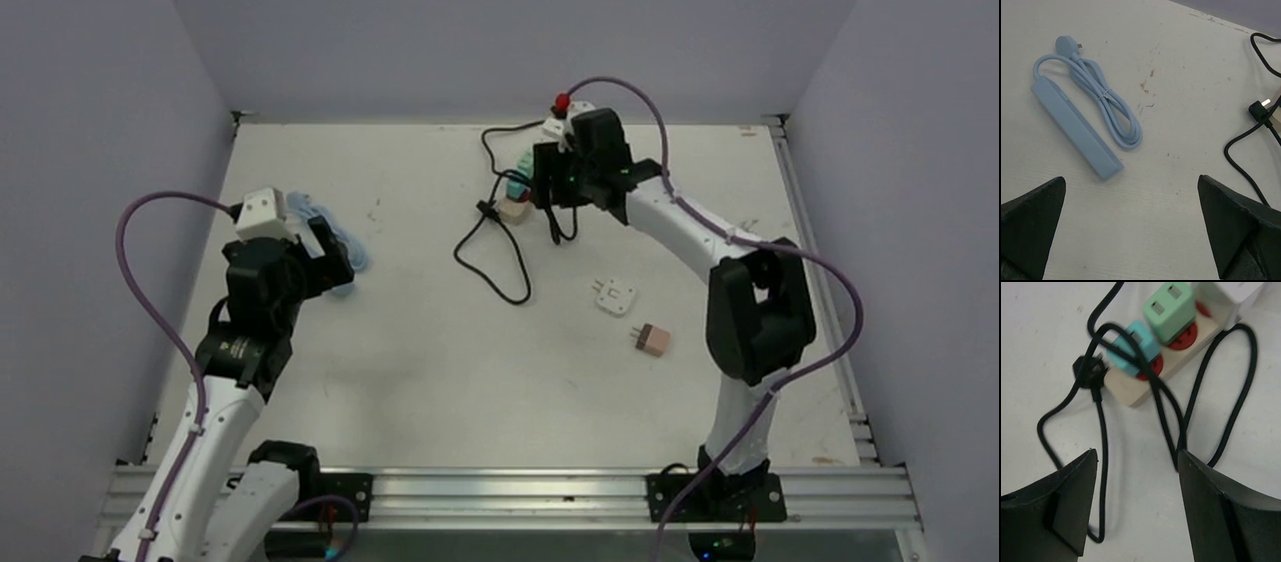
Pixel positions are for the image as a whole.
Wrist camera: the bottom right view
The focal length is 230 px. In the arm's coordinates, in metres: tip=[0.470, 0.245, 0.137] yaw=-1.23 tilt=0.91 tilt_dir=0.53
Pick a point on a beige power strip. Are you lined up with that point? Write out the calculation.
Beige power strip: pixel (1131, 394)
Going straight down, the gripper lands at: (1164, 444)
Offset right in the image ≈ -0.031 m
Offset up in the image ≈ 0.054 m
Image right, in the arm's axes = (cos(yaw), sin(yaw)) = (cos(-1.23), sin(-1.23)) = (0.334, -0.942)
Image up, in the arm's axes = (-sin(yaw), cos(yaw)) = (0.942, 0.334)
Move = offset right × image right + offset up × image up = -0.031 × (0.334, -0.942) + 0.054 × (0.942, 0.334) = (0.041, 0.047) m
Target = tip + move = (0.470, 0.245) + (0.041, 0.047) = (0.511, 0.292) m
Length of the move = √(0.041² + 0.047²) = 0.062 m
Lined up (within 0.02 m)? 0.062 ≥ 0.02, so no
